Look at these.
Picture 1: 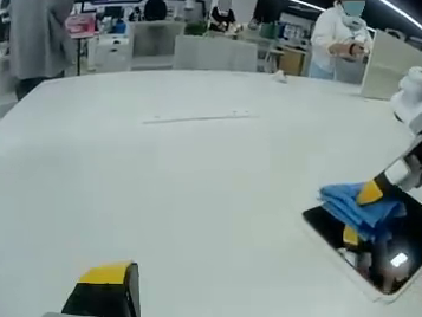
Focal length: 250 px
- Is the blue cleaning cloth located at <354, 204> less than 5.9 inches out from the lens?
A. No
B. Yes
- A.
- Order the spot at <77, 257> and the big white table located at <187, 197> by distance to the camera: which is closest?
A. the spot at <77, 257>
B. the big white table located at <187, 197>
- A.
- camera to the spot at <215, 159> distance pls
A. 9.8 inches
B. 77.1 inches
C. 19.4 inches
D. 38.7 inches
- C.
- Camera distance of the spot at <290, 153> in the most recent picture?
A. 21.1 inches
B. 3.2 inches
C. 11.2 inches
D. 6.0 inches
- A.
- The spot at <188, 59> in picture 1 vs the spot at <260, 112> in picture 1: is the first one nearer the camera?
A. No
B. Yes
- A.
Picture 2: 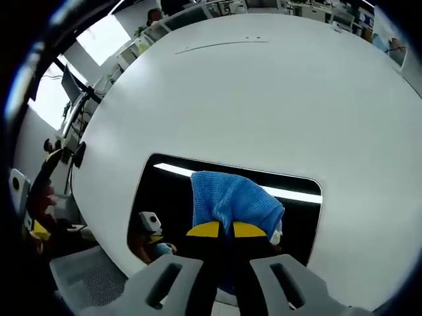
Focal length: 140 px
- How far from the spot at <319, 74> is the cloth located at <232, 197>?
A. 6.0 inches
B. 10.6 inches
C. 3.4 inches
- B.
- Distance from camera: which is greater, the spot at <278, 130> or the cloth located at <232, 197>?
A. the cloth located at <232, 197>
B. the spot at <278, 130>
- B.
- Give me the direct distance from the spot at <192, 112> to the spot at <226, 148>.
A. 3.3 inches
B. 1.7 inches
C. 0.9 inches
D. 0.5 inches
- A.
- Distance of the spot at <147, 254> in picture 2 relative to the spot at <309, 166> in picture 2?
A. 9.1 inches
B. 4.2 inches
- A.
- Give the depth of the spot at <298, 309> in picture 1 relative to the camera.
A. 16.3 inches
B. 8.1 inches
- B.
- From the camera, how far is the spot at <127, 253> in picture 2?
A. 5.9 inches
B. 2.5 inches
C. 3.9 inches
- A.
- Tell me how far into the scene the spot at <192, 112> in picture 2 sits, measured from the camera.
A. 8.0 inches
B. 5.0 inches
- A.
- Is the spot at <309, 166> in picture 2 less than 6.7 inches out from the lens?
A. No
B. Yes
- B.
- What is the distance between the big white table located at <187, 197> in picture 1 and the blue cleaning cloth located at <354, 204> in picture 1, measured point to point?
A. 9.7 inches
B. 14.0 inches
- A.
